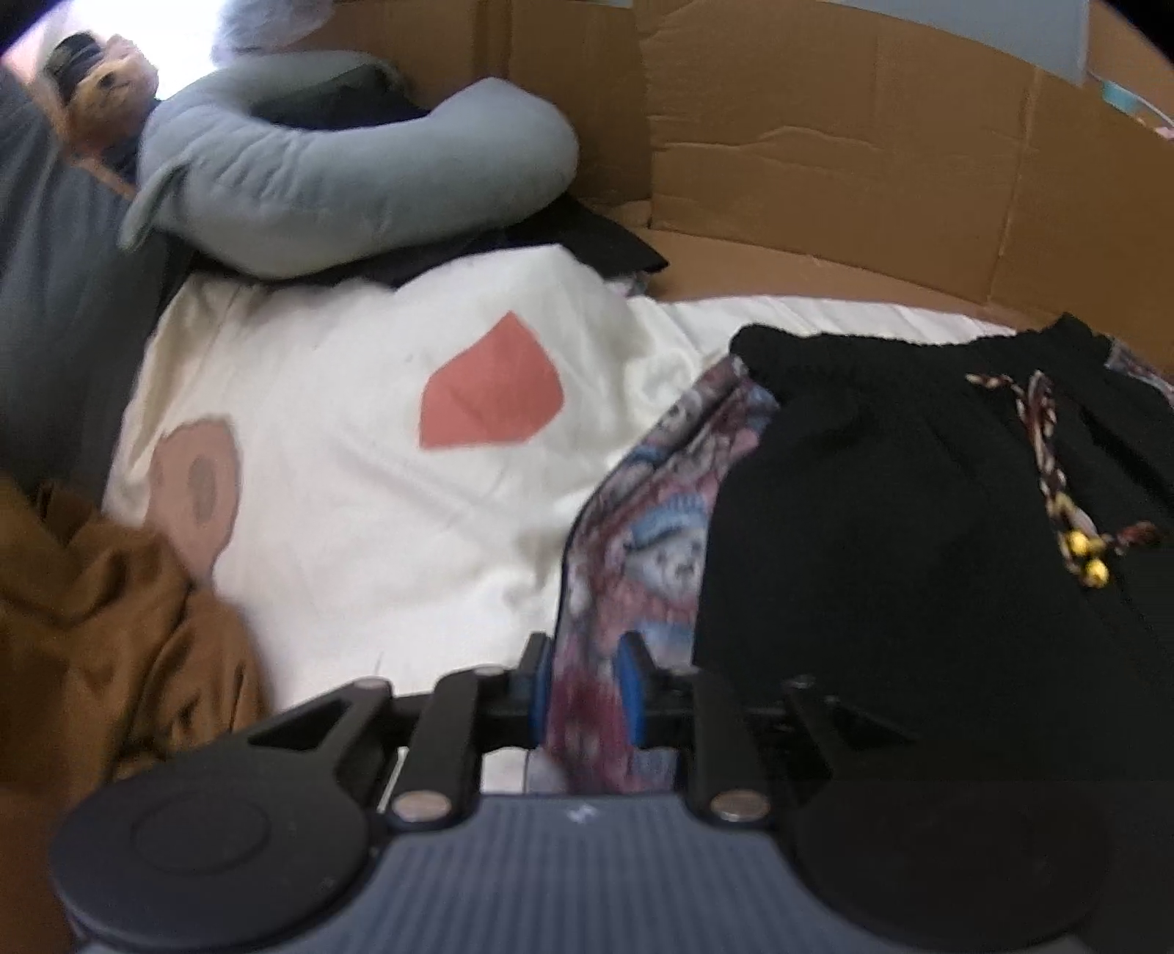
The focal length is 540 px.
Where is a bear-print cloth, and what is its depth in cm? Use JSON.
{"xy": [633, 558], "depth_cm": 21.2}
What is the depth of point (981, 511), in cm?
19.2
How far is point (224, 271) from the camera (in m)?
0.29
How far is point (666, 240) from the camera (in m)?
0.43
